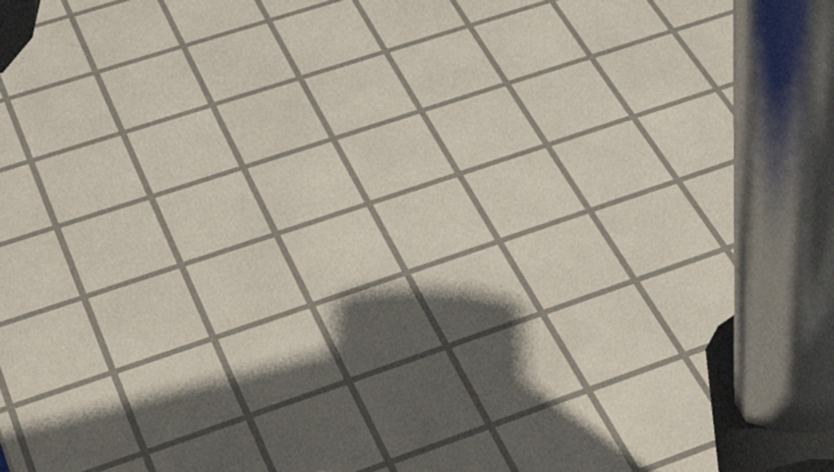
Question: Depth reading at the spot at (412, 471) in inches? Just the number.
Answer: 34.2

Question: Give me the depth of the spot at (21, 88). (in inches) Just the number.
Answer: 41.1

Question: From this vantage point, how far off is the spot at (129, 303) in inches? Just the number.
Answer: 37.0

